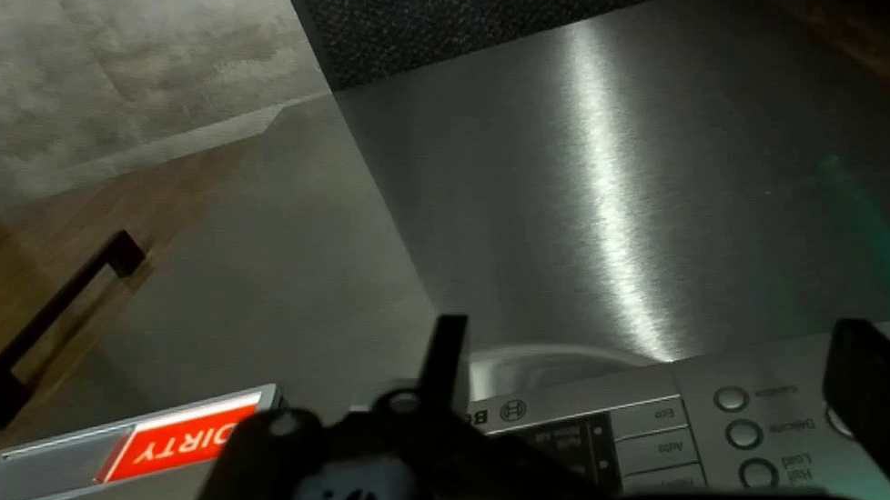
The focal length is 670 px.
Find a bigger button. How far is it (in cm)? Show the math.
Location: (663, 449)
Endpoints: (618, 458), (693, 444)
Size in pixels = sqrt((693 - 618)^2 + (458 - 444)^2) = 76 px
Real size: about 2.9 cm
Distance from the camera = focal length * real size / size in pixels = 670 * 2.9 / 76 = 25.6 cm
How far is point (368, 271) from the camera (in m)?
0.453
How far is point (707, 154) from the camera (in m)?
0.457
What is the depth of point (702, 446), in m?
0.249
